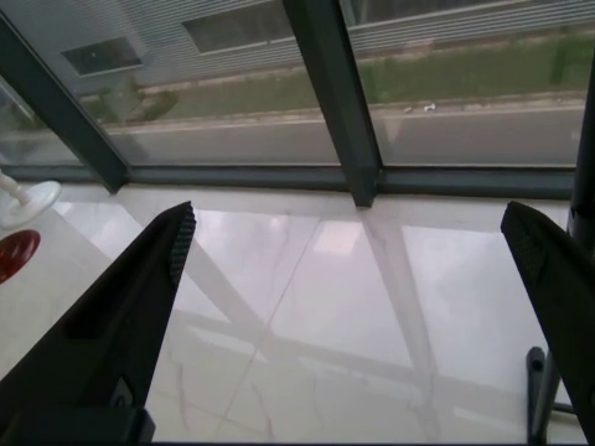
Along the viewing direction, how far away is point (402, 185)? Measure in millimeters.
I'd estimate 1552 millimeters.
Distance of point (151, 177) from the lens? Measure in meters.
The camera is 2.354 meters from point (151, 177).
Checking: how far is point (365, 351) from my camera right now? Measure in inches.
Point (365, 351) sits about 47.1 inches away.
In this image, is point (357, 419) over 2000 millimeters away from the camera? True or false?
False
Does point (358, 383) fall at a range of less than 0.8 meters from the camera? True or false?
False
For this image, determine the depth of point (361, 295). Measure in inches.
It's roughly 52.4 inches from the lens.
